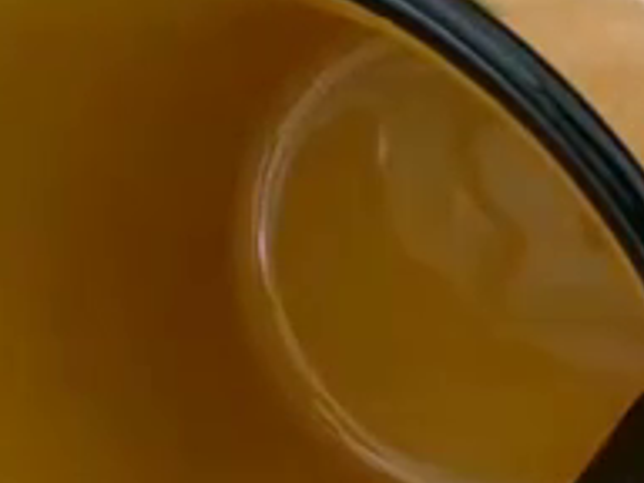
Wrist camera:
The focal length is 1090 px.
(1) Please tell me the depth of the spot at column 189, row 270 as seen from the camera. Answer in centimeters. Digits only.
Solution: 16.3
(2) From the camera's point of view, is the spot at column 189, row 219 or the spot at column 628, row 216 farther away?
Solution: spot at column 189, row 219
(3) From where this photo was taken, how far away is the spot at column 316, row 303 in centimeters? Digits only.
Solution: 16.4
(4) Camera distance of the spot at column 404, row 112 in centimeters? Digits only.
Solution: 15.4
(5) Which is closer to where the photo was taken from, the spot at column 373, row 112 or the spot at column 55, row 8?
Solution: spot at column 55, row 8
